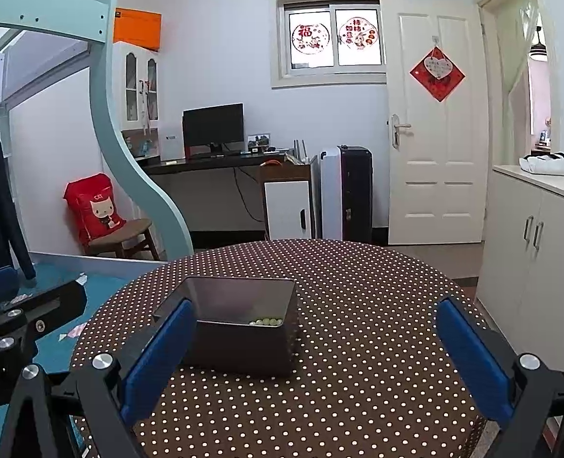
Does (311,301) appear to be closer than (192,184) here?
Yes

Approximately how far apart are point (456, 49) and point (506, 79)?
0.48 metres

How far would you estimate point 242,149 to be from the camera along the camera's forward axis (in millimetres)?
2265

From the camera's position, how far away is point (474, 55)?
164.4 centimetres

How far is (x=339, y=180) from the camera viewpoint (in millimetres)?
1816

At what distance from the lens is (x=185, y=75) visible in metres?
2.18

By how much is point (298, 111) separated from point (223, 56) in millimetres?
790

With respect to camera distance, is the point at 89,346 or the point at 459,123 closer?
the point at 89,346

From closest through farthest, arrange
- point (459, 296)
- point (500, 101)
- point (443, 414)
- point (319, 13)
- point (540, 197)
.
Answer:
point (443, 414) → point (459, 296) → point (540, 197) → point (500, 101) → point (319, 13)

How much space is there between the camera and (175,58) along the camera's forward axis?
7.016 ft

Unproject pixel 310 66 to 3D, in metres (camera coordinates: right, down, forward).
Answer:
(0.207, -1.311, 2.168)

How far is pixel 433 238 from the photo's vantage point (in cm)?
219.1

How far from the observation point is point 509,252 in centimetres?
97.6

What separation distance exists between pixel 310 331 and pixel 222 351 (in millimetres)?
118

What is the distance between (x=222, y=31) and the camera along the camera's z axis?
6.676 feet

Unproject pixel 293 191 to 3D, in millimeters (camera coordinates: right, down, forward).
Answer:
(66, -216, 1742)

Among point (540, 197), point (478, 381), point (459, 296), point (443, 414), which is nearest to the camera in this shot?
point (478, 381)

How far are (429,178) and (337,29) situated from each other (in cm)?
142.5

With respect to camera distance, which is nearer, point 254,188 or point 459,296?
point 459,296

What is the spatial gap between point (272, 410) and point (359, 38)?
8.299 ft

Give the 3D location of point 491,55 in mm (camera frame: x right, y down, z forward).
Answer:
(1597, -1360, 1613)

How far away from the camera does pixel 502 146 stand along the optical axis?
5.983 feet

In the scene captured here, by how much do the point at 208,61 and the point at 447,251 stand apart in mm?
2465
